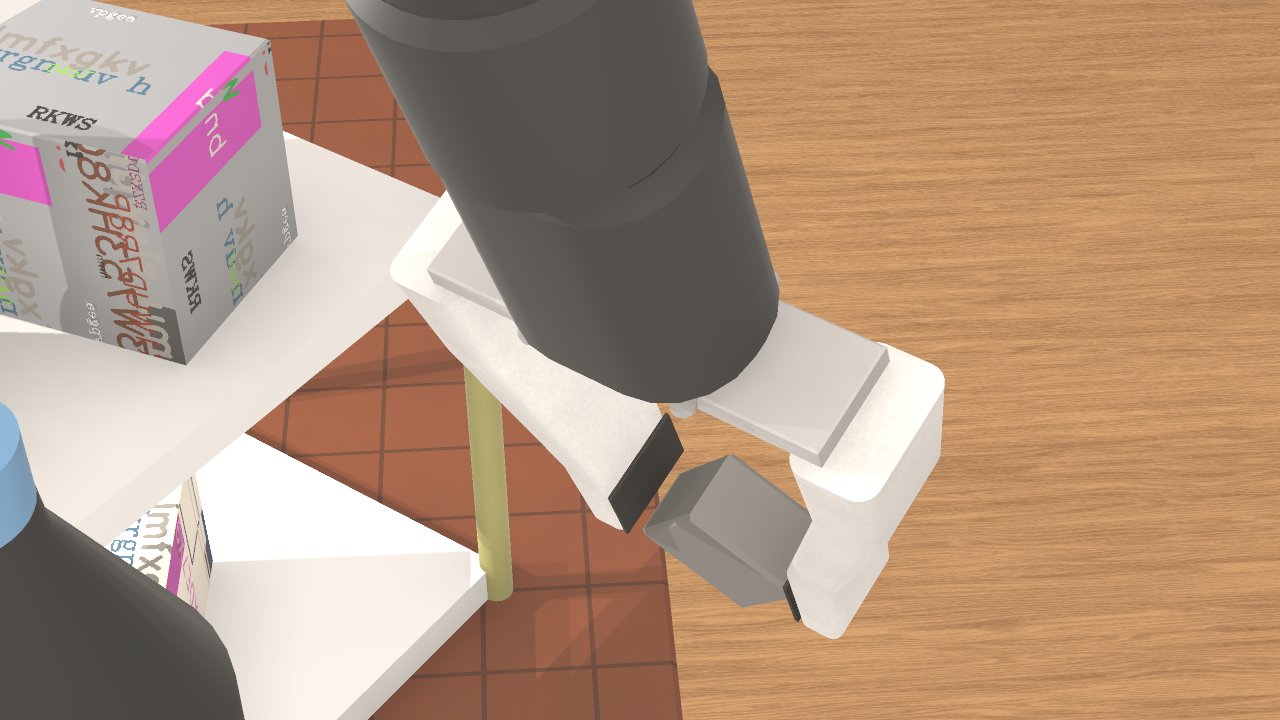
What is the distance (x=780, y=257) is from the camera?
2409mm

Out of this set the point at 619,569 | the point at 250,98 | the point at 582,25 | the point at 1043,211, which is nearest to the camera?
the point at 582,25

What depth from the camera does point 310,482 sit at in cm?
78.8

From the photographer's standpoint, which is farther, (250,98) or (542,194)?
(250,98)

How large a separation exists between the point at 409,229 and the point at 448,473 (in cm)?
19.0

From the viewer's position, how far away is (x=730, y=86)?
105.74 inches

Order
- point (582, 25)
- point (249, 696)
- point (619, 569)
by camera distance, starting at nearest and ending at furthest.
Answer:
point (582, 25) → point (249, 696) → point (619, 569)

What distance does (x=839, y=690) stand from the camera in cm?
191.1

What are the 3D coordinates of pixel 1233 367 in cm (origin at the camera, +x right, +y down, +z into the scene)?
(65.4, 0.8, 225.6)

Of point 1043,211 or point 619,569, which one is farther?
point 1043,211

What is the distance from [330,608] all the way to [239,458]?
0.090 meters

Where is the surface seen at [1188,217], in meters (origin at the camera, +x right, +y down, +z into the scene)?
(0.661, -0.172, 2.465)

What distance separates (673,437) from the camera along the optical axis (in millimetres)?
463

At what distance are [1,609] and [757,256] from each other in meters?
0.155

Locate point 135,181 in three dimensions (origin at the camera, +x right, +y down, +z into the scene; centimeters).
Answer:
(-13.6, -4.8, 55.2)

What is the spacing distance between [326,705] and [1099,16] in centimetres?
231.2

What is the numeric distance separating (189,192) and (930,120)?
2.129 m

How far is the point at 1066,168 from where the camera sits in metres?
2.542

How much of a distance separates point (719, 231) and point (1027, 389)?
1.947 meters

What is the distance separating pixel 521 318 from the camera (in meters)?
0.360

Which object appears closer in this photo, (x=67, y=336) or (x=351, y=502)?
(x=67, y=336)

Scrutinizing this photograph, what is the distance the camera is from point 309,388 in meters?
0.851

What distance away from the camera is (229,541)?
76.4cm
